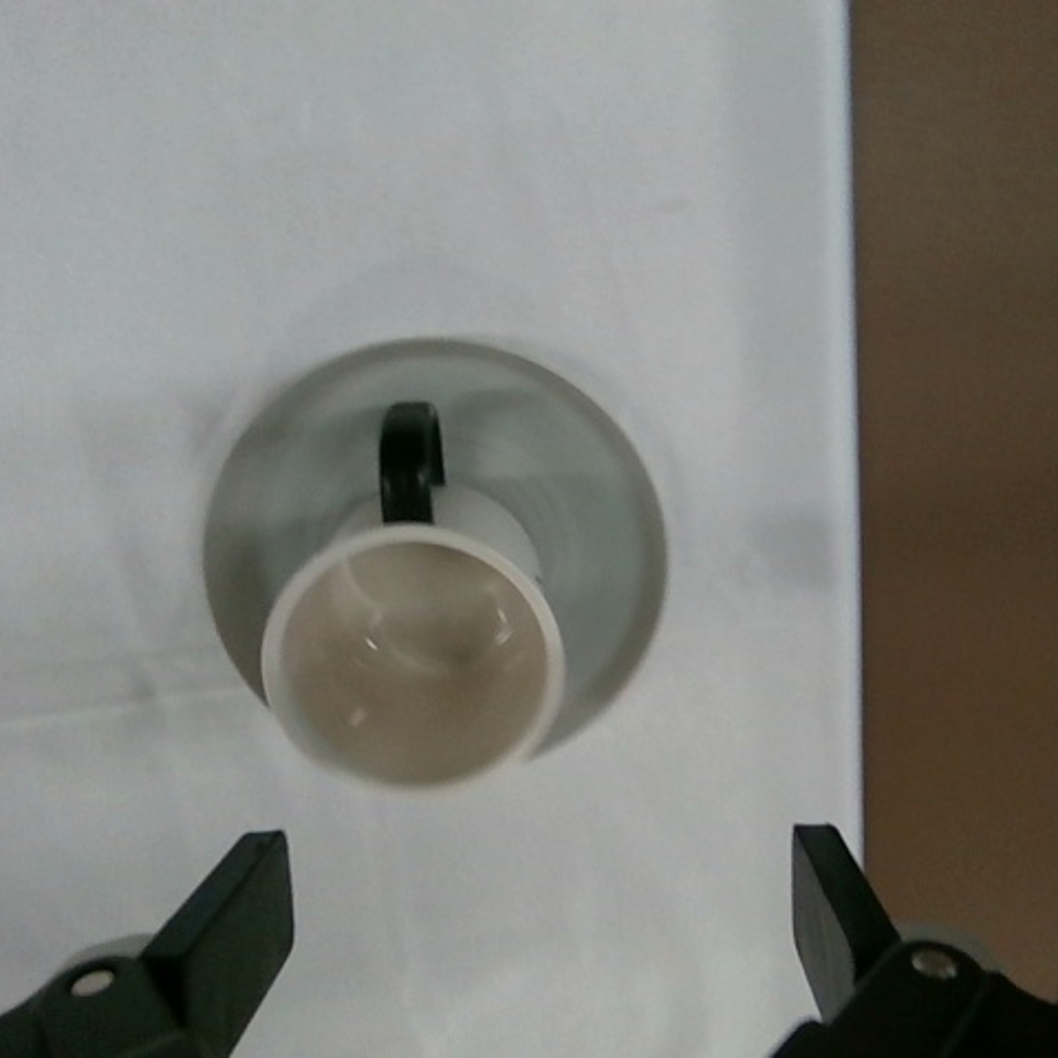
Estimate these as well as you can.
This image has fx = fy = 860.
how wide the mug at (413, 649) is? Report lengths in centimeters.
9 cm
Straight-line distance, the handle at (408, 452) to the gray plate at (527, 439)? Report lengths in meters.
0.06 m
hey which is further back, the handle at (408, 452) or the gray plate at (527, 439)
the gray plate
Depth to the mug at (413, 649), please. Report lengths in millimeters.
348 mm
